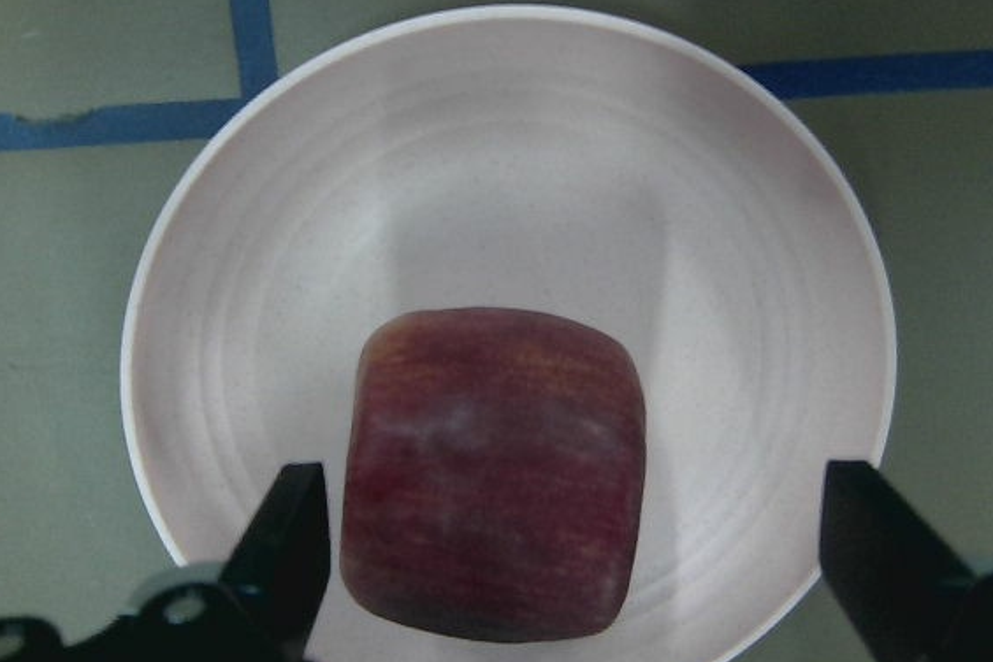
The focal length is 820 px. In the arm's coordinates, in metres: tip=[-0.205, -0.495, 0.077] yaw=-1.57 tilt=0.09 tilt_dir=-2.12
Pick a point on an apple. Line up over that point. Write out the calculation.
Apple: at (491, 499)
Spot straight below the gripper: (572, 483)
Gap right in the image ≈ -0.016 m
Gap up in the image ≈ -0.002 m
Image right, in the arm's axes = (cos(yaw), sin(yaw)) = (cos(-1.57), sin(-1.57)) = (0.001, -1.000)
Image up, in the arm's axes = (-sin(yaw), cos(yaw)) = (1.000, 0.001)
Move = gap right × image right + gap up × image up = -0.016 × (0.001, -1.000) + (-0.002) × (1.000, 0.001) = (-0.002, 0.016) m
New position = tip + move = (-0.205, -0.495) + (-0.002, 0.016) = (-0.207, -0.479) m
Distance to move = √((-0.002)² + 0.016²) = 0.016 m
Lined up before the move (within 0.02 m)? 0.016 < 0.02, so yes
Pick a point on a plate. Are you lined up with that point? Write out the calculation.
Plate: at (517, 165)
Spot straight below the gripper: (572, 483)
Gap right in the image ≈ -0.006 m
Gap up in the image ≈ 0.054 m
Image right, in the arm's axes = (cos(yaw), sin(yaw)) = (cos(-1.57), sin(-1.57)) = (0.001, -1.000)
Image up, in the arm's axes = (-sin(yaw), cos(yaw)) = (1.000, 0.001)
Move = gap right × image right + gap up × image up = -0.006 × (0.001, -1.000) + 0.054 × (1.000, 0.001) = (0.054, 0.006) m
New position = tip + move = (-0.205, -0.495) + (0.054, 0.006) = (-0.151, -0.489) m
Distance to move = √(0.054² + 0.006²) = 0.054 m
Lined up (within 0.02 m)? 0.054 ≥ 0.02, so no
